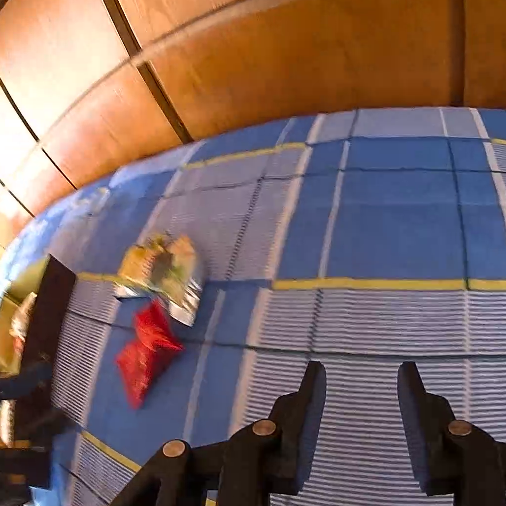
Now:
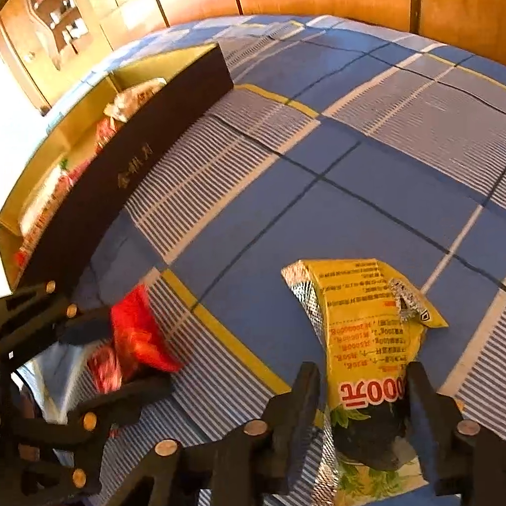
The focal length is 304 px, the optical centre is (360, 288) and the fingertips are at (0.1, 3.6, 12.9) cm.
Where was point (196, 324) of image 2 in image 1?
[107, 457]
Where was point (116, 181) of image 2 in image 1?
[37, 386]
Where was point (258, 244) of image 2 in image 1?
[115, 394]
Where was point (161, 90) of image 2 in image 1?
[36, 303]
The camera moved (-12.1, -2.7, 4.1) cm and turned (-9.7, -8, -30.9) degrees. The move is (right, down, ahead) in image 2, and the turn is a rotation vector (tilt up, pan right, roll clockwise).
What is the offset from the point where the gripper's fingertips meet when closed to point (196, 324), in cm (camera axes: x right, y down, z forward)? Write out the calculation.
Match in image 1: (107, 457)
Lens distortion: too large to triangulate
Depth by eye ~ 14.4 cm
Right of the camera ~ -8.7 cm
Down from the camera ~ 1.9 cm
From the fingertips = (right, down, depth) - fingertips = (-8.7, 1.9, 14.4) - (0.1, 3.6, 12.9) = (-8.8, -1.7, 1.5) cm
Between the fingers? no
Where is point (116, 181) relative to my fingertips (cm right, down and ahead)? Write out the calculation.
Match in image 1: (37, 386)
Lens distortion: too large to triangulate
Depth by eye ~ 16.3 cm
Right of the camera ~ -18.5 cm
Down from the camera ~ -8.2 cm
From the fingertips = (right, down, depth) - fingertips = (-18.5, -8.2, 16.3) - (0.1, 3.6, 12.9) = (-18.6, -11.8, 3.4) cm
Between the fingers? no
